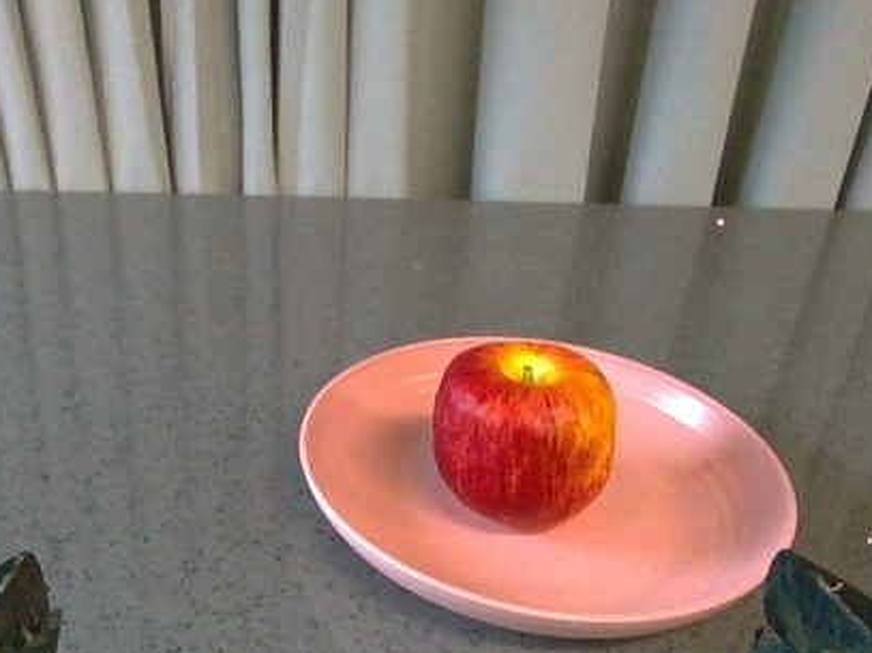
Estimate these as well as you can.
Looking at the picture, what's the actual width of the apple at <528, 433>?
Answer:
Approximately 6.8 cm.
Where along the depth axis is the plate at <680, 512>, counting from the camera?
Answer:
Approximately 34.9 cm.
